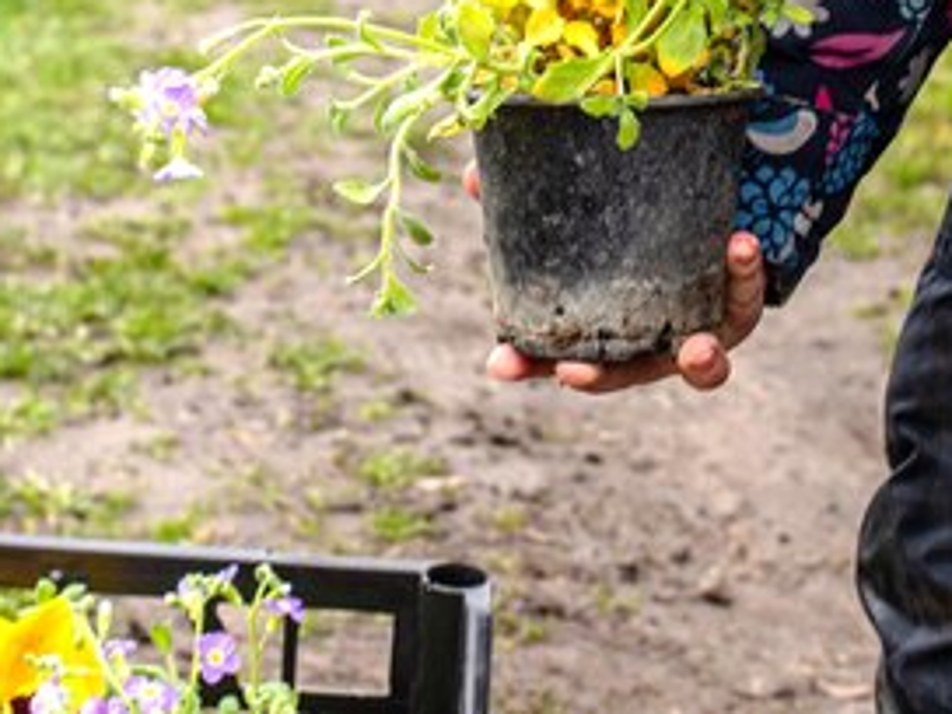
**Wider than 220 millimetres? I mean the black plastic flower pot located at (610, 225).**
No

**What distance separates the black plastic flower pot located at (610, 225) from the camera?**
The camera sees the black plastic flower pot located at (610, 225) at a depth of 1197 millimetres.

